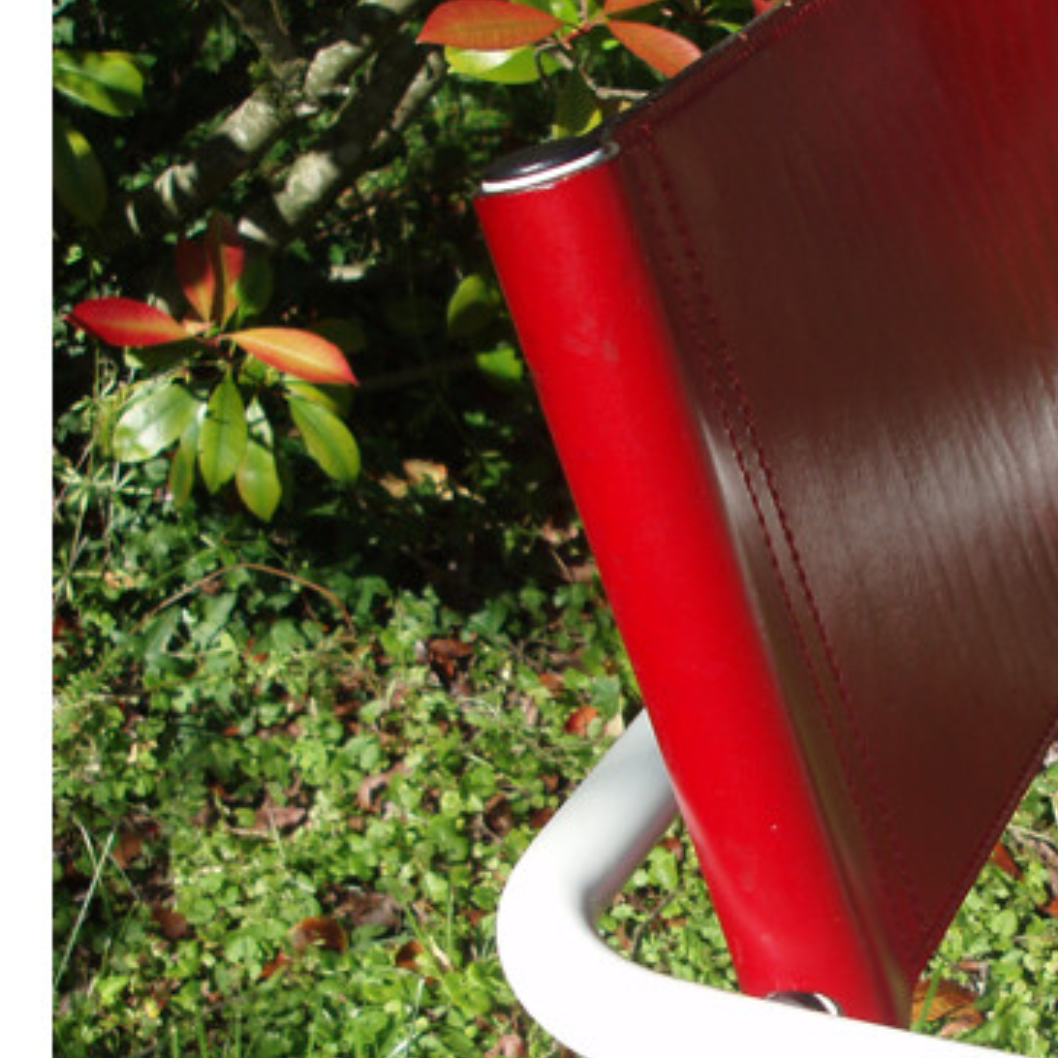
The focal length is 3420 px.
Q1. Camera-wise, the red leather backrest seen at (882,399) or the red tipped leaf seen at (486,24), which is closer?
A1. red leather backrest

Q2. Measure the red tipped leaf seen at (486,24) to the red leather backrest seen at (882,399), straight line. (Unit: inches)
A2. 17.8

